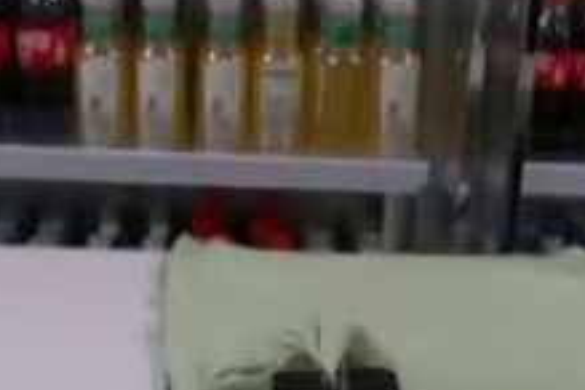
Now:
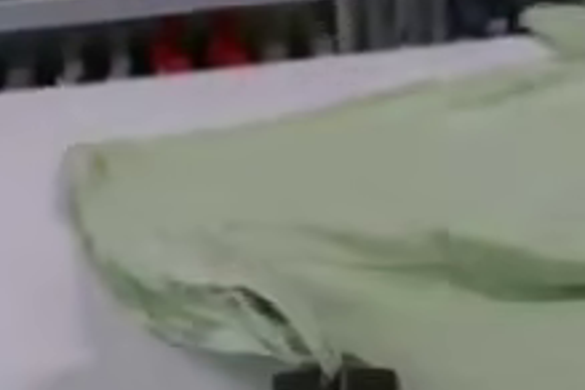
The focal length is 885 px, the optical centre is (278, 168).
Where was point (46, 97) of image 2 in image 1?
[78, 254]
